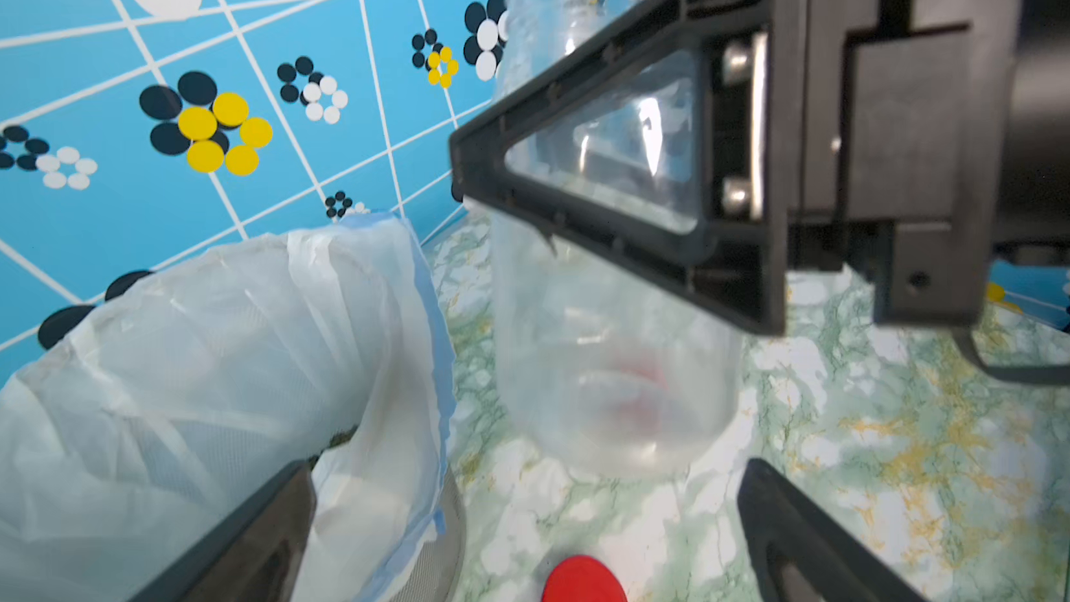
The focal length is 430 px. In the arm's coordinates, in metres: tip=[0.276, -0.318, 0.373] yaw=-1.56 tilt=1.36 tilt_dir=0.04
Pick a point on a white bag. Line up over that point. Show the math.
White bag: pixel (177, 357)
Spot straight below the gripper: below the picture
Gap right in the picture ≈ -0.263 m
Gap up in the picture ≈ 0.148 m
Picture right, in the arm's axes = (cos(yaw), sin(yaw)) = (cos(-1.56), sin(-1.56)) = (0.011, -1.000)
Picture up, in the arm's axes = (-sin(yaw), cos(yaw)) = (1.000, 0.011)
Move = gap right · picture right + gap up · picture up = -0.263 · (0.011, -1.000) + 0.148 · (1.000, 0.011) = (0.145, 0.265) m
Goal = tip + move = (0.276, -0.318) + (0.145, 0.265) = (0.421, -0.053) m
Length of the move = √(0.145² + 0.265²) = 0.302 m
Already lined up (within 0.02 m)? 0.302 ≥ 0.02, so no
